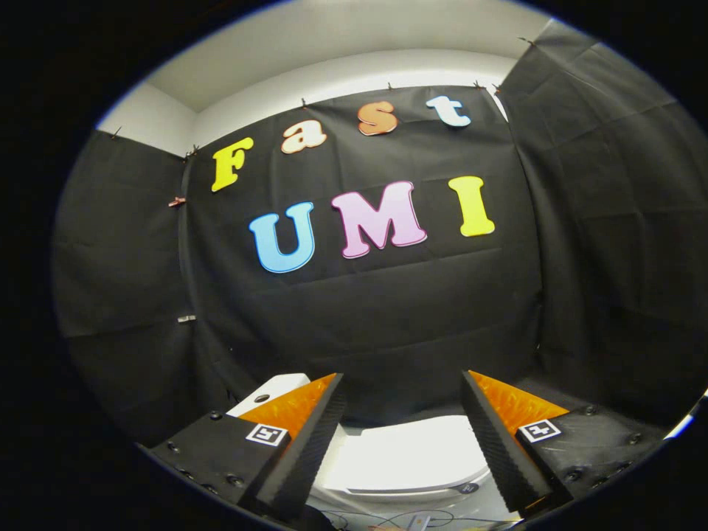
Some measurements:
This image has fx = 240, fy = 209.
Query: What depth would a depth sensor at the camera report for the spot at (538, 236)? Roughly is fine. Say it as you would aloud.
Result: Nine hundred twenty-three millimetres
Query: From the camera, how far is the spot at (438, 311)? Roughly is fine. Say it as you would aloud.
Result: Nine hundred thirty-four millimetres
Query: Along the viewing direction, how far away is the spot at (515, 173)? Roughly is fine. Say it as you would aloud.
Result: Nine hundred sixty-eight millimetres
Query: How far does the camera sit from the spot at (501, 178)? Roughly is fine. Say it as you would aloud.
Result: Nine hundred seventy-seven millimetres
Query: Say the depth of the spot at (568, 276). Roughly is fine. Say it as you would aloud.
Result: Seven hundred sixty-four millimetres
Query: What is the true 3D distance from the spot at (438, 311) to the spot at (538, 236)? Roughly is fine. Say it as you would aloud.
Result: Six hundred sixty-nine millimetres
Query: What's the camera's distance to the spot at (548, 397)? Roughly is fine. Say it as you would aloud.
Result: Seven hundred thirty-three millimetres
